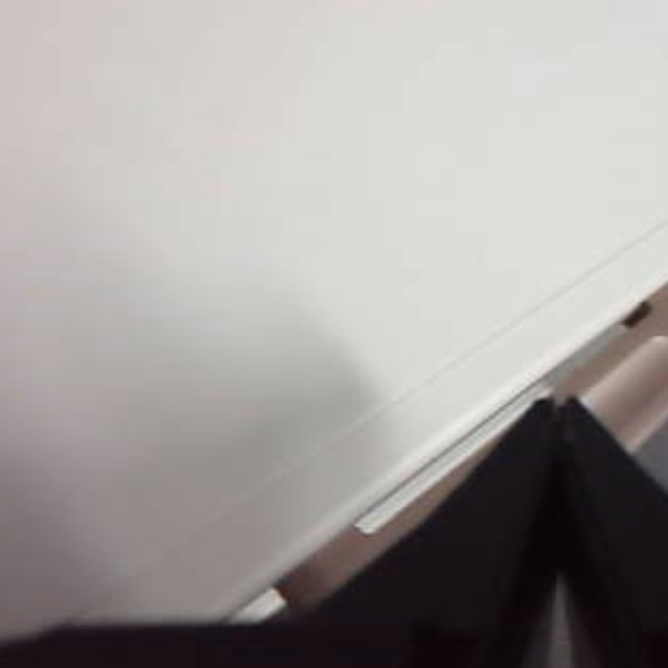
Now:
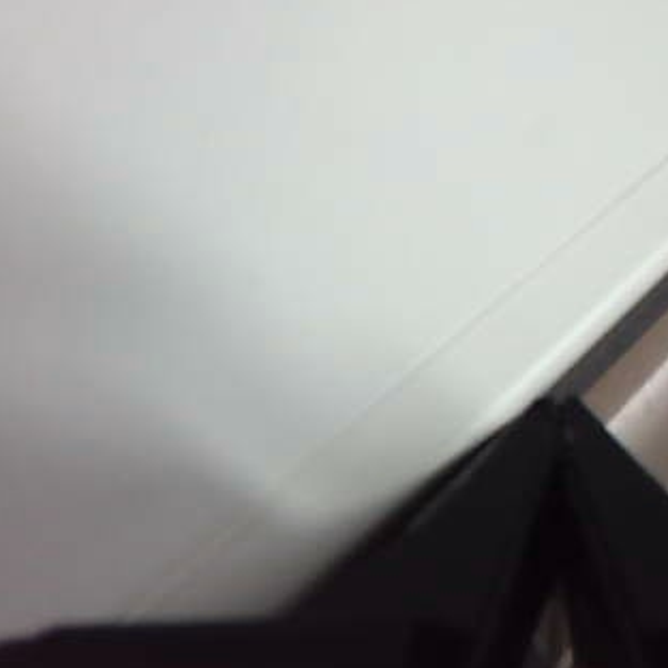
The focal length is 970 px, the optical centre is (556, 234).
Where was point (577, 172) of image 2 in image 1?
[496, 293]
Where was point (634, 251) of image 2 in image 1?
[528, 358]
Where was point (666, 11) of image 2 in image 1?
[574, 180]
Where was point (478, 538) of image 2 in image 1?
on the gripper
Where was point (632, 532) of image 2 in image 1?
on the gripper
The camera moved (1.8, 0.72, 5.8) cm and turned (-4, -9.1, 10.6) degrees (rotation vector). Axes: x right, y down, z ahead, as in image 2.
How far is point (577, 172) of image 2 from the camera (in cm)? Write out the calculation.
Match in image 1: (496, 293)
Lens distortion: small
Without the rotation = (496, 293) rotated by (4, 9.1, -10.6) degrees = (655, 221)
Disparity in x = 655 - 577 = 78 px
Pixels from centre = 655 - 556 = 99 px
Depth = (focal length * move right - pixels from centre * move ahead) / disparity = (970 * 1.8 - 99 * 5.8) / 78 = (1746 - 574.2) / 78 = 1171.8 / 78 = 15.0 cm
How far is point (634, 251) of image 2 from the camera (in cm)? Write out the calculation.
Match in image 1: (528, 358)
Lens distortion: small
Without the rotation = (528, 358) rotated by (4, 9.1, -10.6) degrees = (699, 280)
Disparity in x = 699 - 634 = 65 px
Pixels from centre = 699 - 556 = 143 px
Depth = (focal length * move right - pixels from centre * move ahead) / disparity = (970 * 1.8 - 143 * 5.8) / 65 = (1746 - 829.4) / 65 = 916.6 / 65 = 14.1 cm
